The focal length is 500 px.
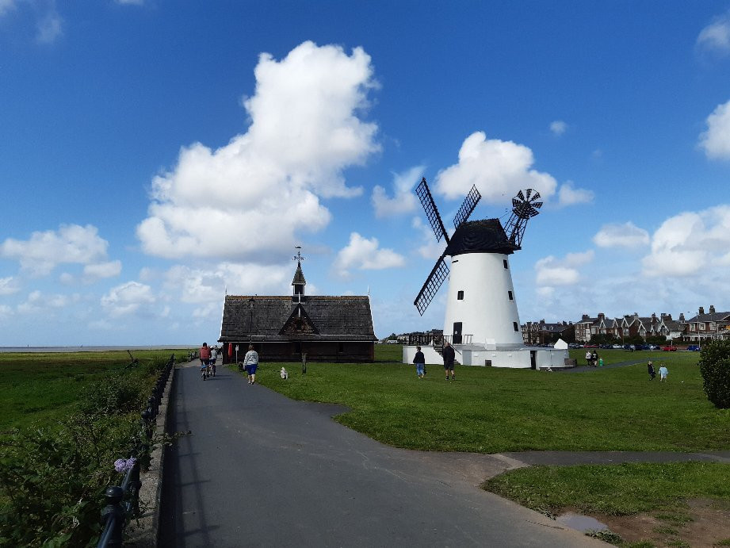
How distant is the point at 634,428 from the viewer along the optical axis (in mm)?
14430

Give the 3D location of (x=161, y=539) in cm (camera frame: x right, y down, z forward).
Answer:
(-251, 328, 616)

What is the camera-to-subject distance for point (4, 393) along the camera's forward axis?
28781 mm

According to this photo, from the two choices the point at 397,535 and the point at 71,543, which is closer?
the point at 71,543

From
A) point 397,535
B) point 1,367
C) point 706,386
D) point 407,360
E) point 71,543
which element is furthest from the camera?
point 1,367

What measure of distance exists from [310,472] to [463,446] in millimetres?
3864

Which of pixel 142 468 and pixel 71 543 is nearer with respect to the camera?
pixel 71 543

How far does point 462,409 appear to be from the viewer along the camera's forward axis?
1578cm

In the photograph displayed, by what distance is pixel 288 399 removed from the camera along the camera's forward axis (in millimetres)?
18844

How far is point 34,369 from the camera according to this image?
50062 mm

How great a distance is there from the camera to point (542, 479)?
8852mm

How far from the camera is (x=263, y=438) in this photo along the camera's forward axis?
11984 mm

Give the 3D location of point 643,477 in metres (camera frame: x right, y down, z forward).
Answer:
(5.10, 3.73, 9.14)

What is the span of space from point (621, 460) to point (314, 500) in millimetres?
6909

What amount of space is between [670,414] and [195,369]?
31.0 metres

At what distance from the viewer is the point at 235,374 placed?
31562 millimetres

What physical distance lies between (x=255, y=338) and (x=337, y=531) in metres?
40.1

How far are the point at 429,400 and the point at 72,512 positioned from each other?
14.5m

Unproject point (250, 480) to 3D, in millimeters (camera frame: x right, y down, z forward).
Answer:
(-1965, 3536, 8531)

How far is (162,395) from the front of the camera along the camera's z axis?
56.6ft

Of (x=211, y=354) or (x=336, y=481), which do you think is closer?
(x=336, y=481)

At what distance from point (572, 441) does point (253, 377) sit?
16245 mm

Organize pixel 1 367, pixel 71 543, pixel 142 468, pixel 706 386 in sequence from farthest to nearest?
1. pixel 1 367
2. pixel 706 386
3. pixel 142 468
4. pixel 71 543
